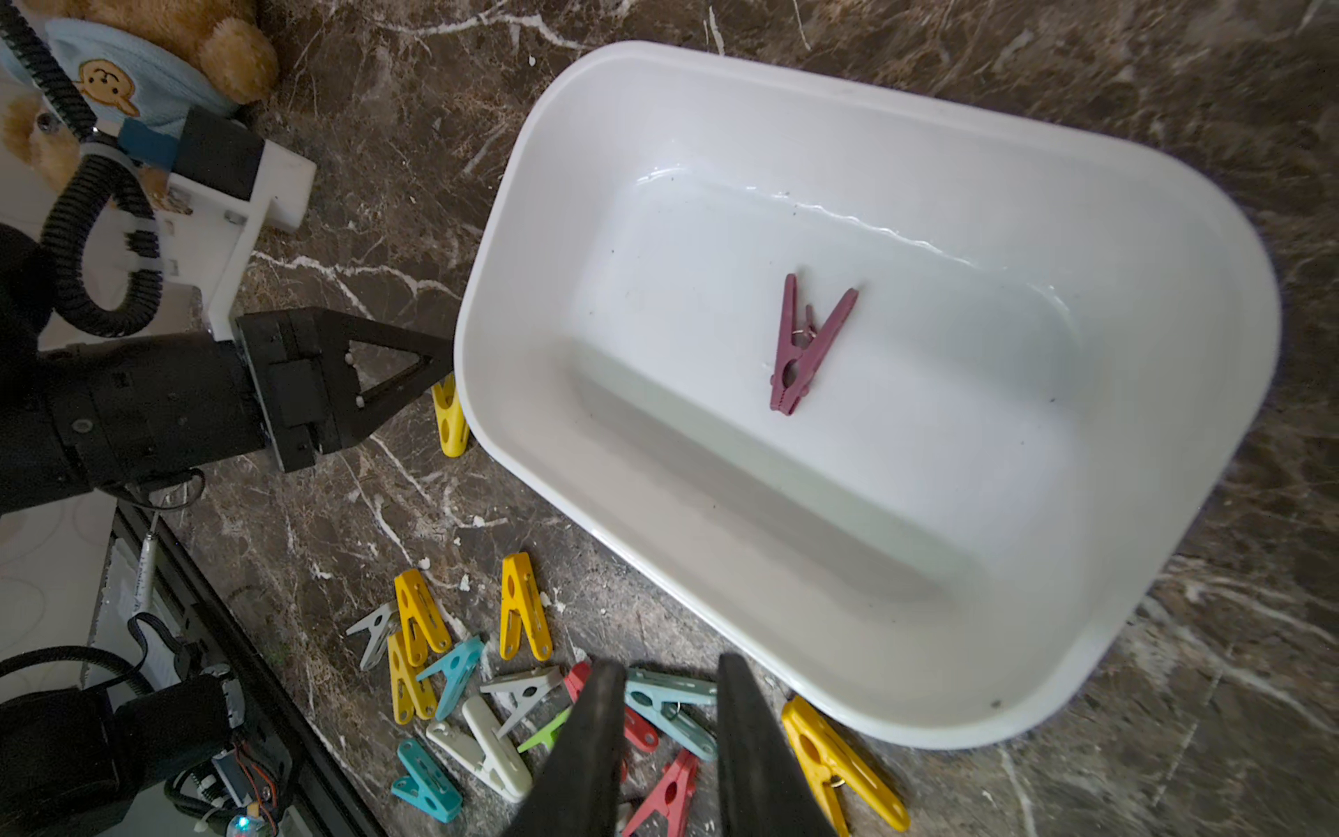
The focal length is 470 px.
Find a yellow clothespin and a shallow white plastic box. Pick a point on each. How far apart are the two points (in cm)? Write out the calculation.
Yellow clothespin: at (825, 754), depth: about 19.3 cm
Shallow white plastic box: at (923, 538), depth: about 18.6 cm
Gap in the image plane: about 9.2 cm
Depth gap = 19.3 - 18.6 = 0.7 cm
Distance = sqrt(gap in the image plane^2 + depth gap^2) = sqrt(9.2^2 + 0.7^2) = 9.2 cm
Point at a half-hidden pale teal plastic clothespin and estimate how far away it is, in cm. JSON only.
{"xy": [657, 692], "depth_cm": 22.6}
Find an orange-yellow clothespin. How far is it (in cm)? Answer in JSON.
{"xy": [523, 612], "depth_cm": 26.2}
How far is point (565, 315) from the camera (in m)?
0.249
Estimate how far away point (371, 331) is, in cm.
24.4
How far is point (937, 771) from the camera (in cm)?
18.6
